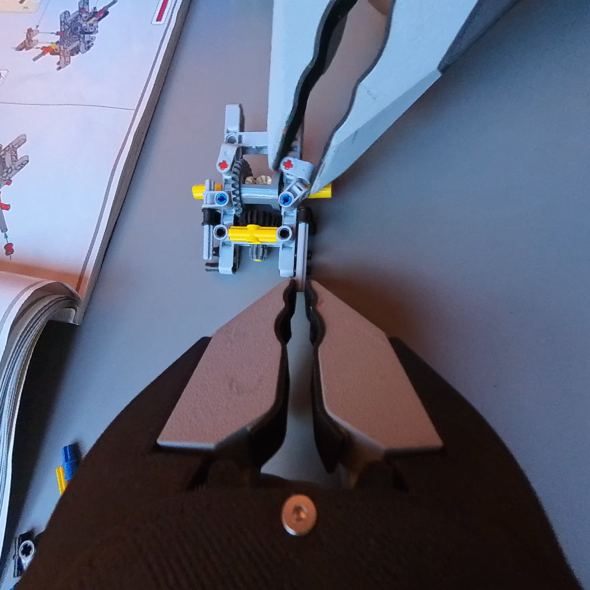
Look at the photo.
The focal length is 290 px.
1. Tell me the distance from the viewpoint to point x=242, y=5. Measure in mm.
219 mm
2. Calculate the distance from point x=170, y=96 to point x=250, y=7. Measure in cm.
8.6 cm
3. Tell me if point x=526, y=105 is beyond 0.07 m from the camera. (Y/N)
Y
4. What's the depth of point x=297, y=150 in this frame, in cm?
14.8 cm
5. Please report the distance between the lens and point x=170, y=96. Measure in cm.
20.5 cm
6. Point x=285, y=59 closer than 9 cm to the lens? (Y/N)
N
